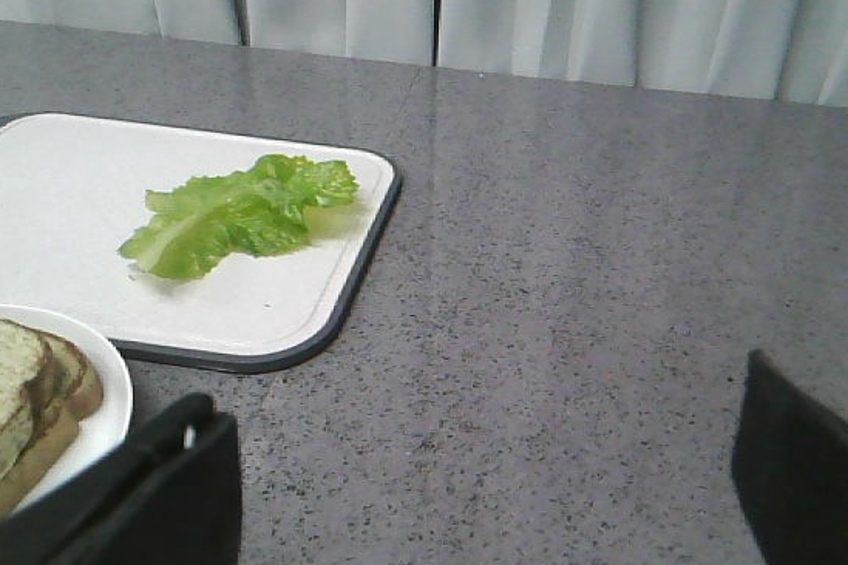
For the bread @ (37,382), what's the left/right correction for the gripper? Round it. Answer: Best guess: 19 cm to the left.
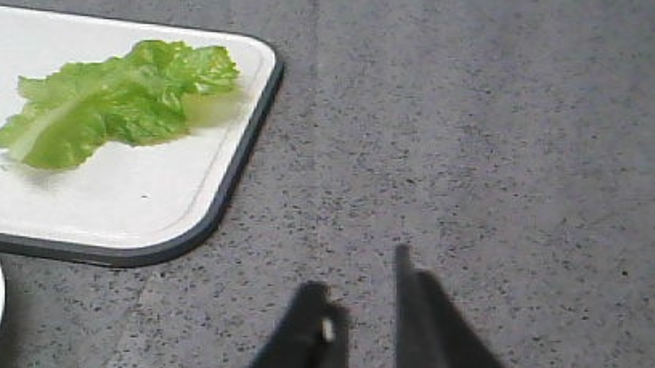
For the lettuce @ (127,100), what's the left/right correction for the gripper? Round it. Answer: Best guess: 14 cm to the left.
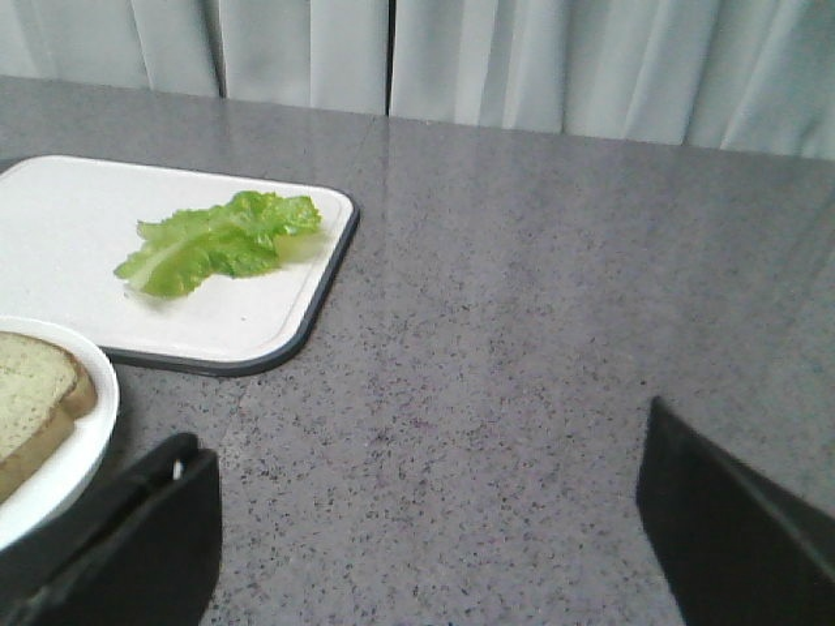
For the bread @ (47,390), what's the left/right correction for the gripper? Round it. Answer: Best guess: 19 cm to the left.
